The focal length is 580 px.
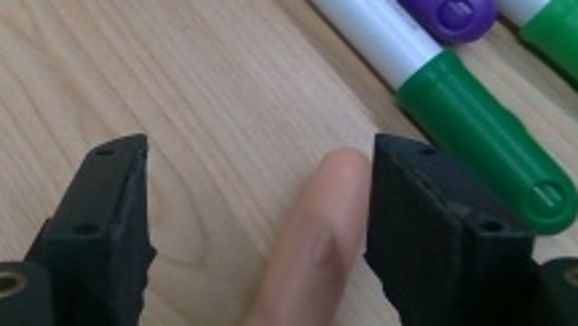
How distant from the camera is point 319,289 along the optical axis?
0.123 metres

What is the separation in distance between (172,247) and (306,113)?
0.046 m

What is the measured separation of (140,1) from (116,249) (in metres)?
0.092

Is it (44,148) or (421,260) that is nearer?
(421,260)

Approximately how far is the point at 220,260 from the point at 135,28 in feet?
0.203

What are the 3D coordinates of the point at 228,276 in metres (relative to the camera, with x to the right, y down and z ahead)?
(-0.014, 0.025, 0.129)

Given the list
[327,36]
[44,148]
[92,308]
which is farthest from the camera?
[327,36]

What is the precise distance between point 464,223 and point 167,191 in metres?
0.075

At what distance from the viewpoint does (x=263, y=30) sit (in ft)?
0.490

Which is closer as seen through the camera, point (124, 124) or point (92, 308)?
point (92, 308)

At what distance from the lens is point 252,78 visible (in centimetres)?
14.4

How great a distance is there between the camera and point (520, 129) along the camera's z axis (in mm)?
138

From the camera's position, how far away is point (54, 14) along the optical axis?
0.454 feet

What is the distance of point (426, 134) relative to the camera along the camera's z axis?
14.9 cm

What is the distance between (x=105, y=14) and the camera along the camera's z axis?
0.141 metres

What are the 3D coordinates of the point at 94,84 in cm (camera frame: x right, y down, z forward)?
(-4.7, -1.9, 13.5)

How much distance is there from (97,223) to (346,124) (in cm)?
8.6

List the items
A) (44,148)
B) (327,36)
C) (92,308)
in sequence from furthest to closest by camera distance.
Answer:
(327,36) > (44,148) > (92,308)

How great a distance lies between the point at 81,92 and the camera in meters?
0.134

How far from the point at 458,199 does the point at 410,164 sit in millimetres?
11

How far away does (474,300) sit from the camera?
76 mm

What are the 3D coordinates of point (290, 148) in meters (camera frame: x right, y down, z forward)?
(0.000, -0.004, 0.141)
